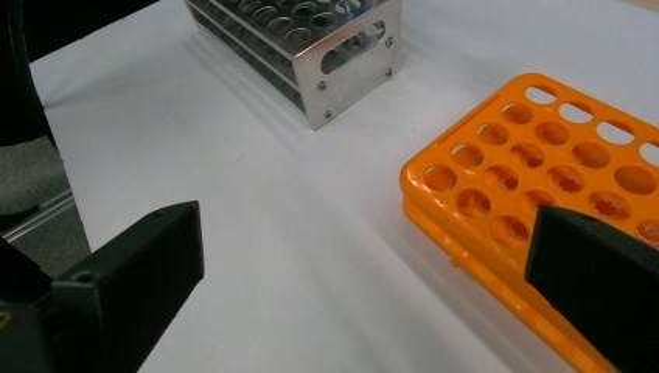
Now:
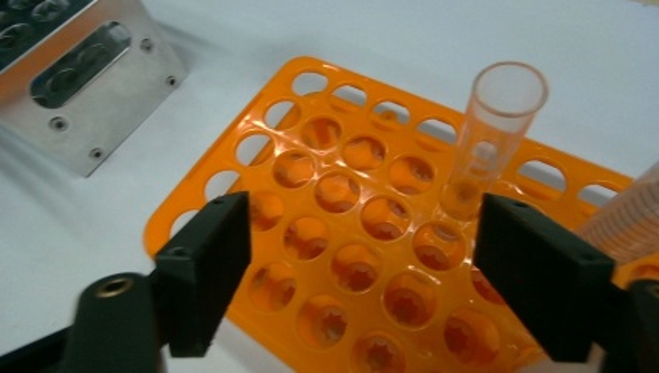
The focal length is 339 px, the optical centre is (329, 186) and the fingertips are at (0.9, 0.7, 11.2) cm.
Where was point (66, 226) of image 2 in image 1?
[298, 161]
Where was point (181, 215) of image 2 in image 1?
[431, 166]
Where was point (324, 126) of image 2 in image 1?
[551, 129]
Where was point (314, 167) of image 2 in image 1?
[545, 156]
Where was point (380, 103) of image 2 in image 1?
[605, 121]
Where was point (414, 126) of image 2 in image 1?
[638, 145]
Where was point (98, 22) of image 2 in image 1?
[374, 19]
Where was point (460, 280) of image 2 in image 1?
out of view
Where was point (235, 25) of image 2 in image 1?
[443, 39]
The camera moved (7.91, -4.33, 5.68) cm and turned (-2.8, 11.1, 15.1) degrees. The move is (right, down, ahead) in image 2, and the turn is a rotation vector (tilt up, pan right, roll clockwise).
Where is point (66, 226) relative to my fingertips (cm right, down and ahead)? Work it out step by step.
Match in image 1: (298, 161)
Lens distortion: small
Corrected for the turn = (298, 161) rotated by (2.8, -11.1, -15.1) degrees = (222, 161)
Parallax in x = 222 - 66 = 156 px
Pixels from centre = 222 - 329 = -107 px
Depth = (focal length * move right - pixels from centre * move ahead) / parallax = (339 * 7.91 - (-107) * 5.68) / 156 = (2681.49 - (-607.76)) / 156 = 3289.25 / 156 = 21.1 cm
Right of the camera: about -16.6 cm
Down from the camera: about 2.5 cm
Offset = (right, down, depth) - fingertips = (-16.6, 2.5, 21.1) - (0.9, 0.7, 11.2) = (-17.5, 1.8, 9.9) cm
Would closing now pinch that exact spot? no
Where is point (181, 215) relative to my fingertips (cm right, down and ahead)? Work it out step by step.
Match in image 1: (431, 166)
Lens distortion: small
Corrected for the turn = (431, 166) rotated by (2.8, -11.1, -15.1) degrees = (353, 134)
Parallax in x = 353 - 181 = 172 px
Pixels from centre = 353 - 329 = 24 px
Depth = (focal length * move right - pixels from centre * move ahead) / parallax = (339 * 7.91 - 24 * 5.68) / 172 = (2681.49 - 136.32) / 172 = 2545.17 / 172 = 14.8 cm
Right of the camera = (x - centre x) * depth / focal length = (181 - 329) * 14.8 / 339 = -6.5 cm
Down from the camera = (y - centre y) * depth / focal length = (215 - 186) * 14.8 / 339 = 1.3 cm
Offset = (right, down, depth) - fingertips = (-6.5, 1.3, 14.8) - (0.9, 0.7, 11.2) = (-7.4, 0.6, 3.6) cm
Would closing now pinch that exact spot? no
